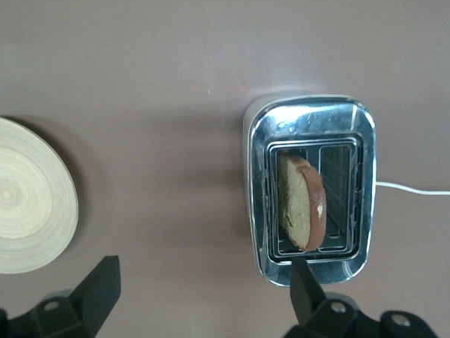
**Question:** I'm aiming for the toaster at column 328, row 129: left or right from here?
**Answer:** right

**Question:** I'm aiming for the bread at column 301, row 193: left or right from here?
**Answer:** right

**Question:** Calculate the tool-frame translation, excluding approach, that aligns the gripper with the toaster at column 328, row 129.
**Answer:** right: 13 cm, up: 7 cm

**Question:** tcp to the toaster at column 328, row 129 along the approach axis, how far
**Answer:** 18 cm

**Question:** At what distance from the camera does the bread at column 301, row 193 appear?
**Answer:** 32 cm

